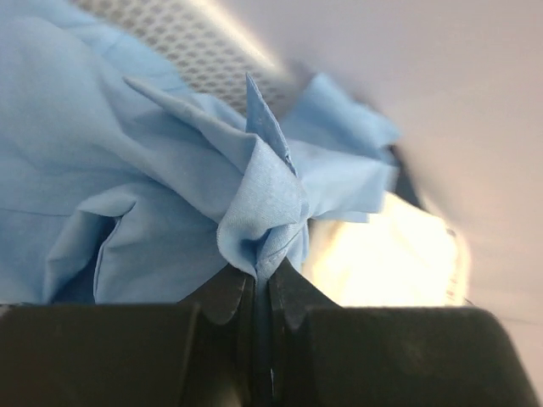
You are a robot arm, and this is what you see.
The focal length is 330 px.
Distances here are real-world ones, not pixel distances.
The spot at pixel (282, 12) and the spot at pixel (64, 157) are 188mm apart.
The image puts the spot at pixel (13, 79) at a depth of 184mm.
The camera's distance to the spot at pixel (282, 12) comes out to 253mm.
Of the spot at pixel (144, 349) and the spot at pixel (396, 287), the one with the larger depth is the spot at pixel (396, 287).
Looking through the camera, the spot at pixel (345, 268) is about 356mm away.
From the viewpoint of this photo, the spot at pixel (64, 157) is 186mm away.
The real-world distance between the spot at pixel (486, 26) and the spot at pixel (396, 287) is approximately 294mm.
